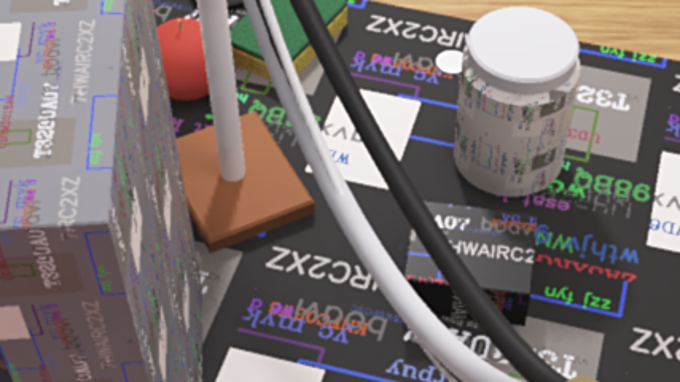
Q1. Is it the case that the box @ [484, 253] lies farther from the camera than the spot at [327, 15]?
A1. no

Q2. Quick one: depth of the spot at [69, 136] in mm? Roughly is fine.
A2. Depth: 470 mm.

Q3. How far is the spot at [148, 245] from where the picture was taken in mm? Roughly is fine.
A3. Its depth is about 552 mm.

Q4. How far are the box @ [484, 253] and the spot at [421, 118] from each other in mm? Roughly is fine.
A4. That's roughly 168 mm.

Q5. What is the depth value of the spot at [421, 118] in mm? Roughly is fine.
A5. About 918 mm.

